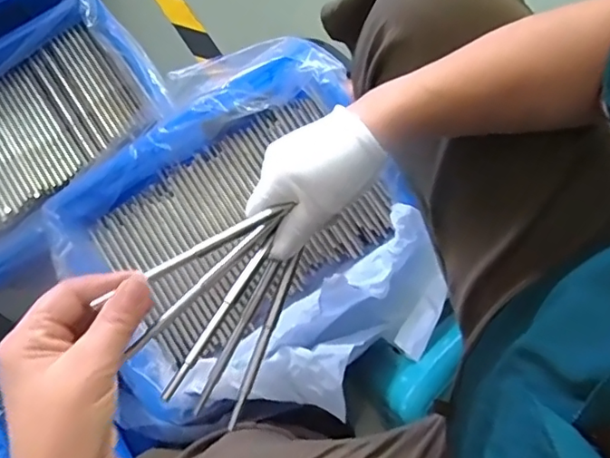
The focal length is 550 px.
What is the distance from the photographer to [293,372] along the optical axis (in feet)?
2.138

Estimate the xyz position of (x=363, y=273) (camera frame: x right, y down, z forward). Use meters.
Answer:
(0.068, 0.047, 0.655)

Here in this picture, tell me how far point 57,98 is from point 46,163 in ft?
0.357

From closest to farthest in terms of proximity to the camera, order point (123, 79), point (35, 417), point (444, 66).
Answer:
point (35, 417)
point (444, 66)
point (123, 79)

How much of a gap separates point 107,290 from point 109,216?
17.83 inches

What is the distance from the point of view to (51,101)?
2.836 ft

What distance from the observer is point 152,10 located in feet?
3.123

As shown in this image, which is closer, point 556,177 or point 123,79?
point 556,177

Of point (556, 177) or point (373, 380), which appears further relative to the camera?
point (373, 380)

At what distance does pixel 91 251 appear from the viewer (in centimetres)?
71.9

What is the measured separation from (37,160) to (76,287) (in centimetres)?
62.4

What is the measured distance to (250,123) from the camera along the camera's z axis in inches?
30.24

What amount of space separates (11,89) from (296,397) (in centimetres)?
67.2

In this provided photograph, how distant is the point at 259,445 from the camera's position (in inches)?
19.39

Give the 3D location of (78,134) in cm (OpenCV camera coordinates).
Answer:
(-36.7, -15.5, 85.8)

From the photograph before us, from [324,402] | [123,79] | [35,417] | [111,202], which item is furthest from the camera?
[123,79]

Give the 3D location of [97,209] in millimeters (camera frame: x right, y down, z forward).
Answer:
(-281, -29, 735)

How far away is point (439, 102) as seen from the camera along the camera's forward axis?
379mm

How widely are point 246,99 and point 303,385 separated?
35.2cm

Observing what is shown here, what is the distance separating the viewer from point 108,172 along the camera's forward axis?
0.706 meters

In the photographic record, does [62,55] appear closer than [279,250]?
No

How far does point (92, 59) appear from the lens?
0.856 m

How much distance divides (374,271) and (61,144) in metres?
0.552
